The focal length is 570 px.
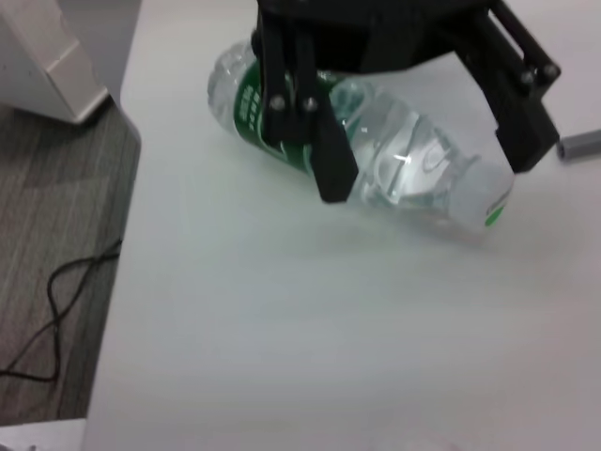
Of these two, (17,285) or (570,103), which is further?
(17,285)

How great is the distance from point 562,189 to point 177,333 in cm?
21.1

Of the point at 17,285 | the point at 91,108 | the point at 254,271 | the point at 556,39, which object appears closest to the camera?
the point at 254,271

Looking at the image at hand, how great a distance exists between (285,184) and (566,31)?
0.213m

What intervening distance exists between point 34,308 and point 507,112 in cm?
128.4

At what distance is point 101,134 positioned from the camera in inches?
62.93

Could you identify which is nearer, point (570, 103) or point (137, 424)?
point (137, 424)

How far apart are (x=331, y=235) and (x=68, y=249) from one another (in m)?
1.210

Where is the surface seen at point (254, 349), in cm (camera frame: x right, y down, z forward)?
(-2.5, 5.9, 27.2)

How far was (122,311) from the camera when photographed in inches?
11.76

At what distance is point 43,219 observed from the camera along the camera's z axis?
1449 mm

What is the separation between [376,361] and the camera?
0.848ft

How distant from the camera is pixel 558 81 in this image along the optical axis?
1.144ft

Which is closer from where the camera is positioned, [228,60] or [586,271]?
[586,271]

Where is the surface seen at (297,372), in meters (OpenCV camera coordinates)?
(-0.004, 0.067, 0.261)

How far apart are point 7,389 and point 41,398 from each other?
8.9cm

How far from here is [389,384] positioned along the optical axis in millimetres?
251

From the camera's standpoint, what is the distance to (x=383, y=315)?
0.892 ft

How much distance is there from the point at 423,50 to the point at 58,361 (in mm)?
1159

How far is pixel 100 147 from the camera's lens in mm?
1570

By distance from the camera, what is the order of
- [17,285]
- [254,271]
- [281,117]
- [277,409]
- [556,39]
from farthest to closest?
[17,285] → [556,39] → [254,271] → [277,409] → [281,117]

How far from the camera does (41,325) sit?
1.247 metres

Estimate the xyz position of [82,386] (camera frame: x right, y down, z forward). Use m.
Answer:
(-0.445, 0.316, 1.139)
